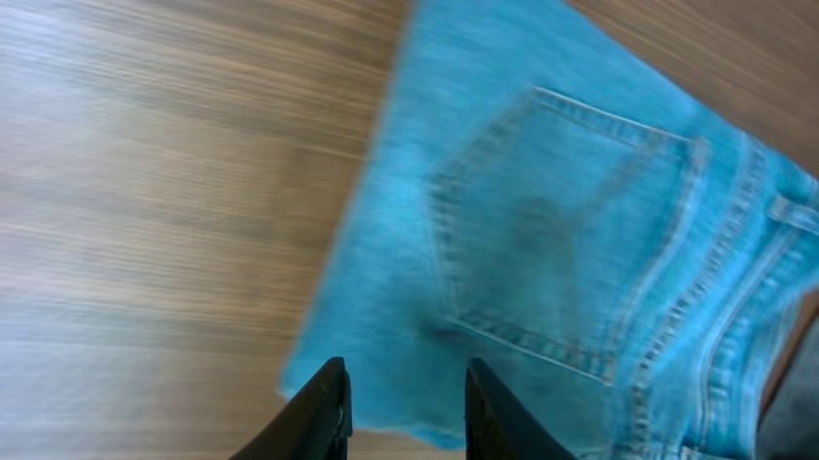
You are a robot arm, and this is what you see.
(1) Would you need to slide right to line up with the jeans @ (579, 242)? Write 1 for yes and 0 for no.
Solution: 1
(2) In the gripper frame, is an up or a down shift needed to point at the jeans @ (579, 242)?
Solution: down
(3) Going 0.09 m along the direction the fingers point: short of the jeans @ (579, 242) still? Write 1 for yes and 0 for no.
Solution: 1
